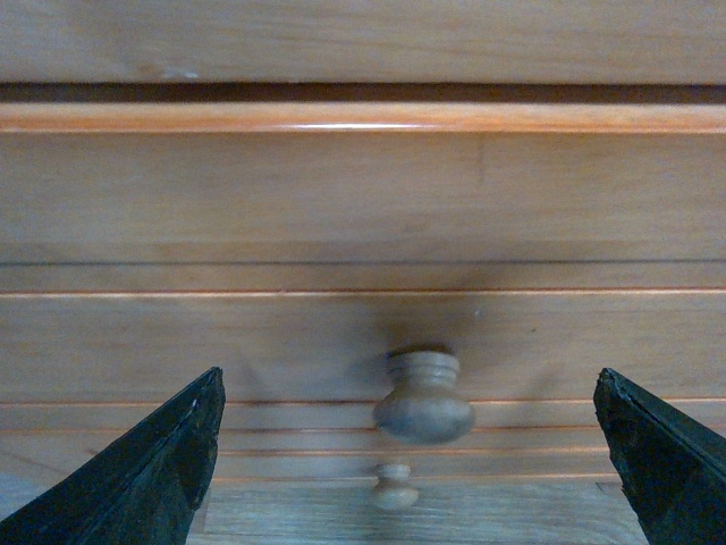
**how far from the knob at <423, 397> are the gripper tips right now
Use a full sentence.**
Distance from the claw tips to the knob at <423, 397> is estimated at 0.3 inches.

